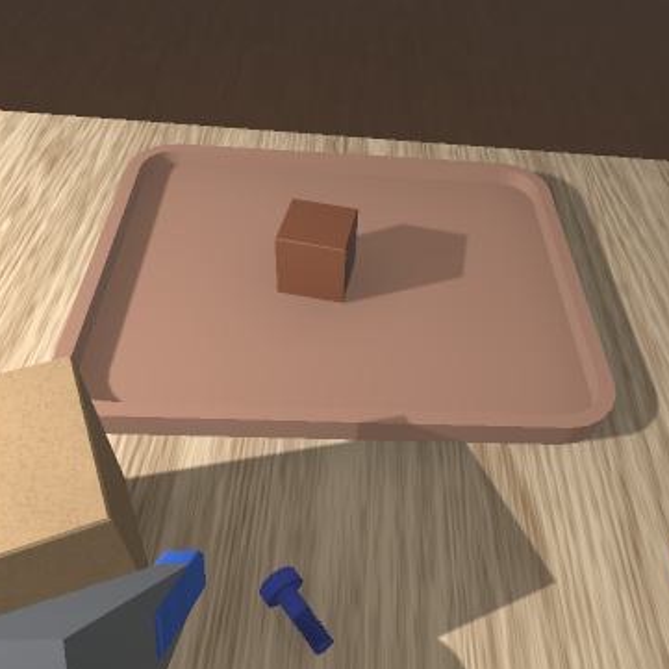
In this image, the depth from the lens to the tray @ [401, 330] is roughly 32.7 cm.
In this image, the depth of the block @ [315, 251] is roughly 31.8 cm.
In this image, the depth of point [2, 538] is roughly 16.7 cm.
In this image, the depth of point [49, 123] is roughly 45.4 cm.
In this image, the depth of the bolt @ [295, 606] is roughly 21.9 cm.
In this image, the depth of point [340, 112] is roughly 179.8 cm.
